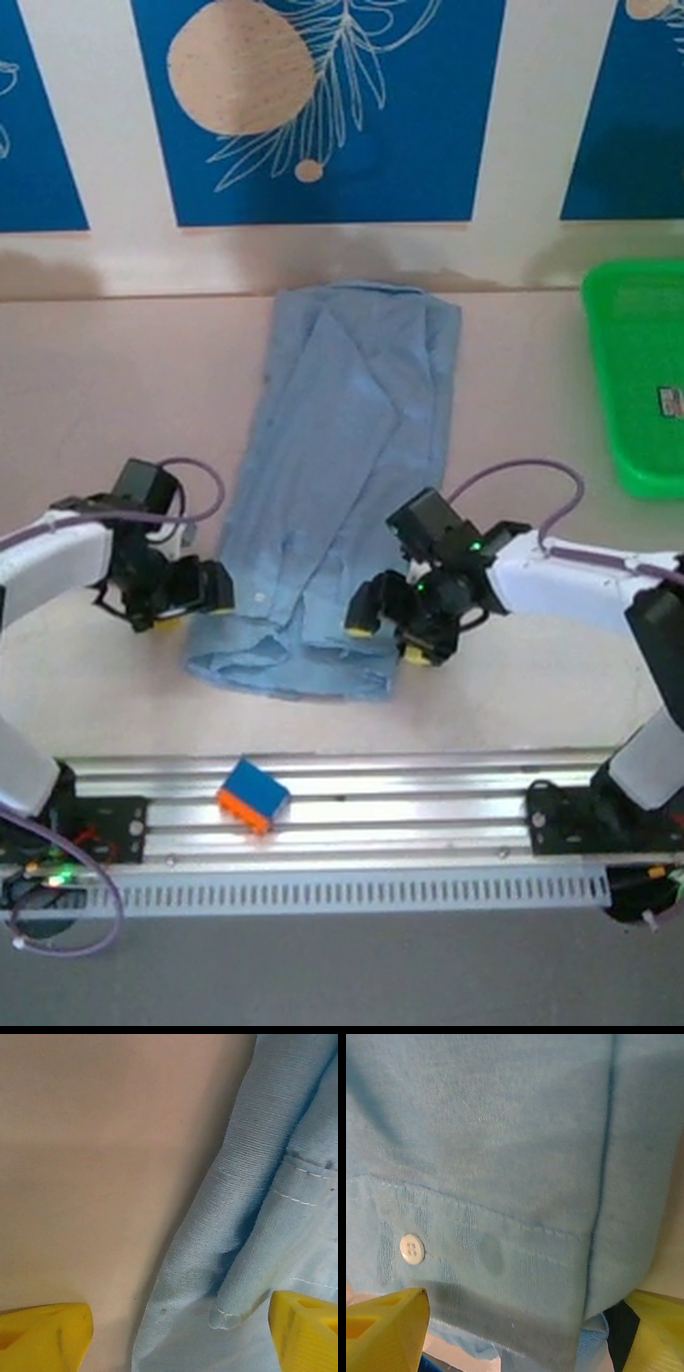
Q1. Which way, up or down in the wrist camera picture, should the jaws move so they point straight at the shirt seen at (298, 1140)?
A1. up

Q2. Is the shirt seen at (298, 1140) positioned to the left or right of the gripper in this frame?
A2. right

